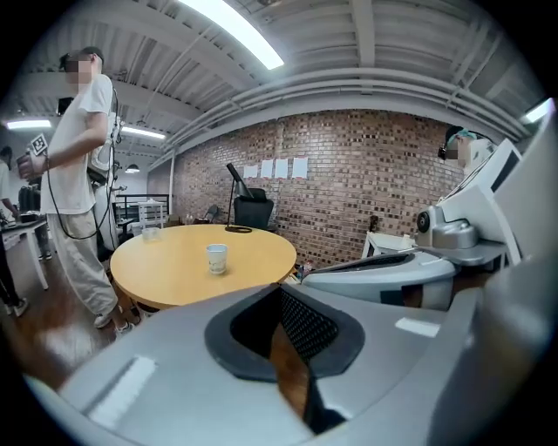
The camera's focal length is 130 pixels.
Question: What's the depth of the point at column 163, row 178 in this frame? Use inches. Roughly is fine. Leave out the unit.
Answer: 161

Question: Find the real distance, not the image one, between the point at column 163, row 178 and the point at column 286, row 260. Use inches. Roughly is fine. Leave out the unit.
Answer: 240

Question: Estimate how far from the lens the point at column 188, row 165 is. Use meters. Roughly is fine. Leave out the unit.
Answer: 3.32

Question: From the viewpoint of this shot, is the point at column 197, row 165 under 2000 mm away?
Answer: no

